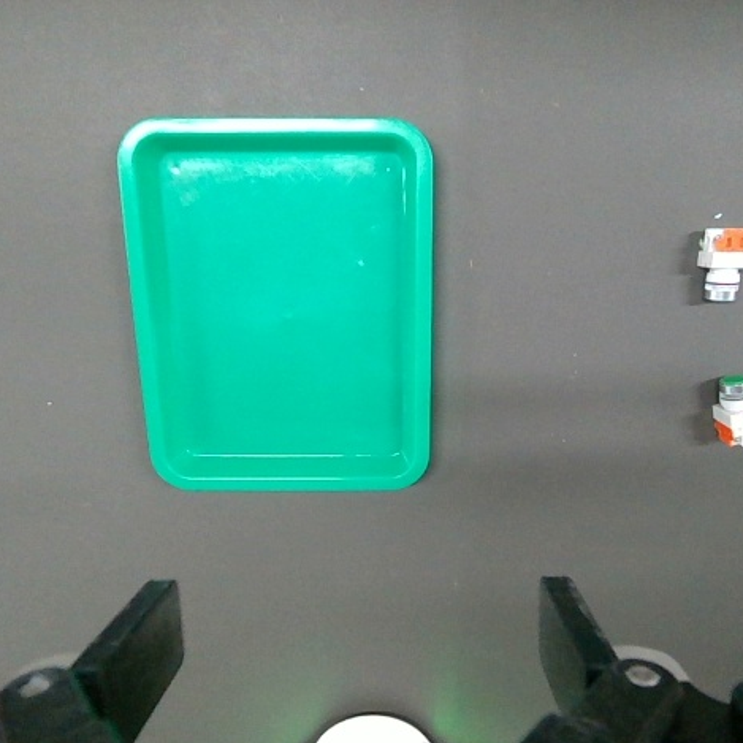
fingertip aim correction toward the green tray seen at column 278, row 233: 0.101 metres left, 0.165 metres up
